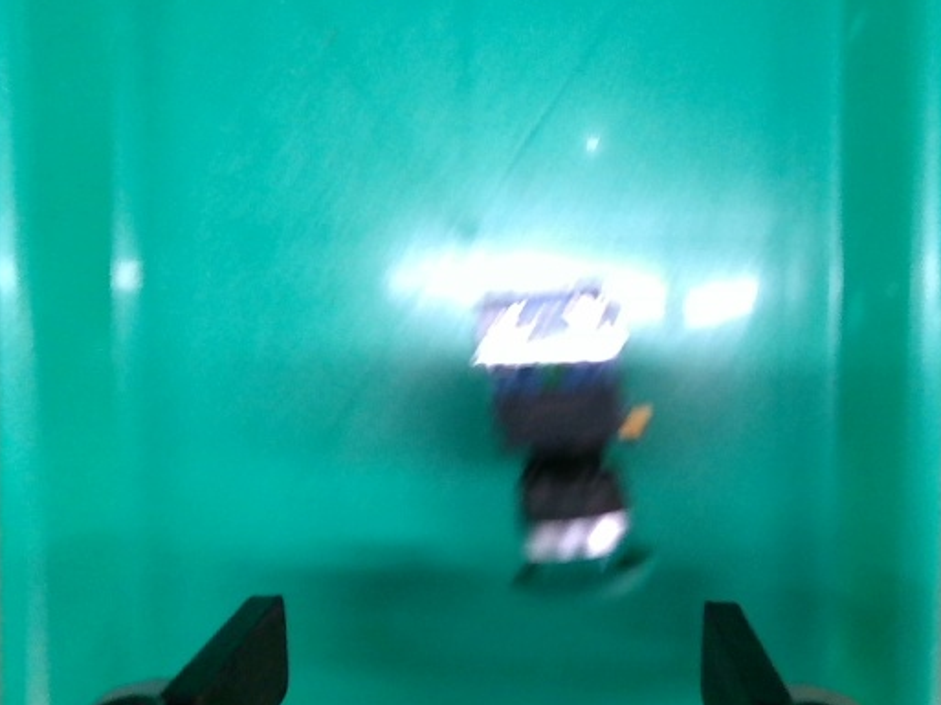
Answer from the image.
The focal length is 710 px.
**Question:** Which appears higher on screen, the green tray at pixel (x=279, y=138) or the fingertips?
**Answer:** The green tray at pixel (x=279, y=138).

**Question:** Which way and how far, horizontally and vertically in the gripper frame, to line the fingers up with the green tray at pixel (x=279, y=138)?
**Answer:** Left 6.7 centimetres, up 11.9 centimetres.

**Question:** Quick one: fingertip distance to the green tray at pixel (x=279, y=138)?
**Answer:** 14.9 centimetres.

